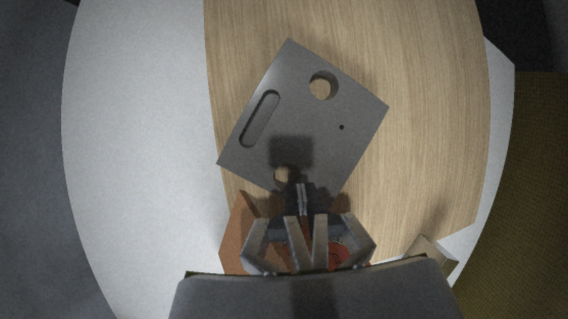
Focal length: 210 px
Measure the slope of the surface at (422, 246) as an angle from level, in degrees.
90
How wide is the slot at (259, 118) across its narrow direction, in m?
0.016
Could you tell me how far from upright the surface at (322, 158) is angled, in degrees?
90
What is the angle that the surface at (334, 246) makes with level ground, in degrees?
90
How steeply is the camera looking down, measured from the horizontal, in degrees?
75
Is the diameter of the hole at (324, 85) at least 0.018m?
Yes
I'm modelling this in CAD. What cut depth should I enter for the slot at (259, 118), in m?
0.016
